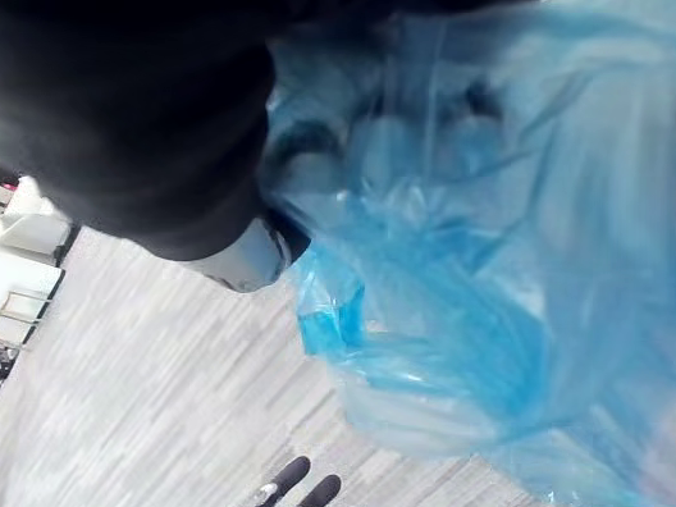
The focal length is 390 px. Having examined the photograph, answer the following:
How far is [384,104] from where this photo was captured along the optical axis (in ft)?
0.30

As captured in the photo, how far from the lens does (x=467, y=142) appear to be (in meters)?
0.11

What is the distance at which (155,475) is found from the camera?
1.36 metres

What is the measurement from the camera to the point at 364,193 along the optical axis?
0.316 ft

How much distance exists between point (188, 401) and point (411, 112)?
1510mm

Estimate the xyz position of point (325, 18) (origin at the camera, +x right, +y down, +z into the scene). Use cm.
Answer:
(-0.2, -4.6, 7.6)

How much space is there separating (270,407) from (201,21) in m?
1.13

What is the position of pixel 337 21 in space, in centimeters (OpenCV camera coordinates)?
(0.0, -5.0, 8.4)

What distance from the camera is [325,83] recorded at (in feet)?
0.28

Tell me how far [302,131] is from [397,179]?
0.091 feet

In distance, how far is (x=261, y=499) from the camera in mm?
199

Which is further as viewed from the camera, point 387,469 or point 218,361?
point 218,361

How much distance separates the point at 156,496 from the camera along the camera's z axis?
1.30 meters

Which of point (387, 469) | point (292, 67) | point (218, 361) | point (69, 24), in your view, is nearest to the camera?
point (69, 24)

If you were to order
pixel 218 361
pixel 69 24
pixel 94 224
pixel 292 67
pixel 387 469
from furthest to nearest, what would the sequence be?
pixel 218 361, pixel 387 469, pixel 292 67, pixel 94 224, pixel 69 24

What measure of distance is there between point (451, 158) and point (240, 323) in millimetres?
1318

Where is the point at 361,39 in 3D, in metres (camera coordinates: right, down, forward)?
(0.005, -0.048, 0.086)

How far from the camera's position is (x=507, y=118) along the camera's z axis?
0.11 m

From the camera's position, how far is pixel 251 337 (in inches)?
49.35

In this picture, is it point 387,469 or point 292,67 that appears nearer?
point 292,67

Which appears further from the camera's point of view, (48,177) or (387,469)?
(387,469)

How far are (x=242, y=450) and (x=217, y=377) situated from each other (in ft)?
1.00

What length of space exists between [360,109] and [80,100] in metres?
0.06
